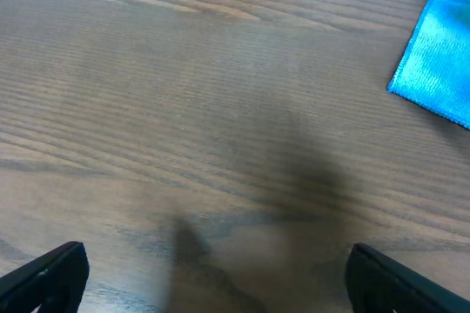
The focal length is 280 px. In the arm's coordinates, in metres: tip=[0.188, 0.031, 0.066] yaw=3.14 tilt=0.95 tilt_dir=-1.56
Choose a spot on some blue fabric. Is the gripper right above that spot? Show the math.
Blue fabric: at (440, 79)
Going straight down, the gripper lands at: (213, 279)
Offset right in the picture ~ 0.182 m
Offset up in the picture ~ 0.146 m
Picture right, in the arm's axes = (cos(yaw), sin(yaw)) = (cos(3.14), sin(3.14)) = (-1.000, 0.002)
Picture up, in the arm's axes = (-sin(yaw), cos(yaw)) = (-0.002, -1.000)
Move = offset right * picture right + offset up * picture up = 0.182 * (-1.000, 0.002) + 0.146 * (-0.002, -1.000) = (-0.182, -0.146) m
Goal = tip + move = (0.188, 0.031) + (-0.182, -0.146) = (0.006, -0.115) m
Length of the move = sqrt((-0.182)**2 + (-0.146)**2) = 0.233 m
Lined up (within 0.02 m)? 0.233 >= 0.02, so no
